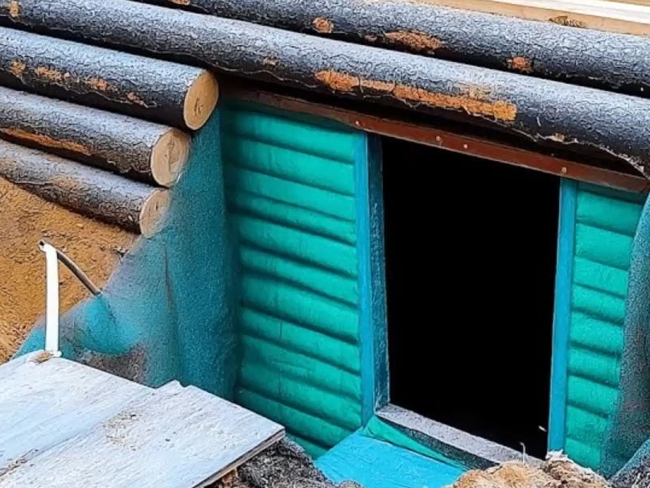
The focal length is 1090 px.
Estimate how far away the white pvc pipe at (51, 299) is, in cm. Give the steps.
Endpoints: (48, 242), (52, 357)
Actual span ≈ 32.9 cm
Span in pixels = √((52 - 48)² + (357 - 242)²) = 115 px
Distance from the camera = focal length × actual span / span in pixels = 1090 × 32.9 / 115 = 311.8 cm
